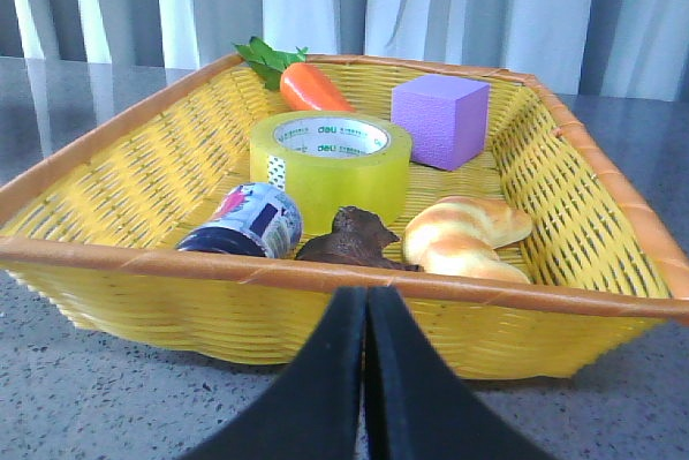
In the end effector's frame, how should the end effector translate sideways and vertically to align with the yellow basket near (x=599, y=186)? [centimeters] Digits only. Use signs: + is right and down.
(12.2, 3.5)
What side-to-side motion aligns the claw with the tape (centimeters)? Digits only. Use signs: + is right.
-2.5
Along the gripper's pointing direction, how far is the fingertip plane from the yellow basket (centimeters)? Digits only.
19.2
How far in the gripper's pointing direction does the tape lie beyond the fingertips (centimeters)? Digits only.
22.4
